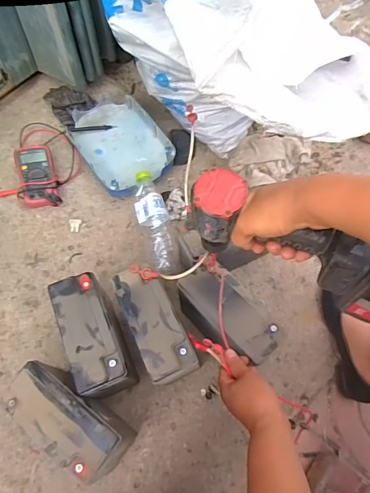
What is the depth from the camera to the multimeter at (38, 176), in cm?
80.8
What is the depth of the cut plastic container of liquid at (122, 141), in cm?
85.0
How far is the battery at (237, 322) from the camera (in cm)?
63.6
